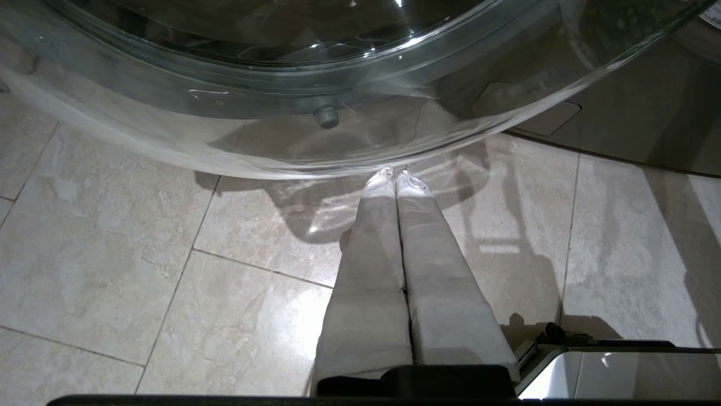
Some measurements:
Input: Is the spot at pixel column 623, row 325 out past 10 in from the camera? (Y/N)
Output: Y
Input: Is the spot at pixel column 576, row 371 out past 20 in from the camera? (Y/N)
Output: N
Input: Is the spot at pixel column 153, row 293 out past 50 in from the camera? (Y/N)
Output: N
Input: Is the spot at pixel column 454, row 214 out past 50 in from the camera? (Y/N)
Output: N
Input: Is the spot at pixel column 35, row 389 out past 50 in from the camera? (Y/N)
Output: N
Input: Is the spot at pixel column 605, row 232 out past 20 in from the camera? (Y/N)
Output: Y
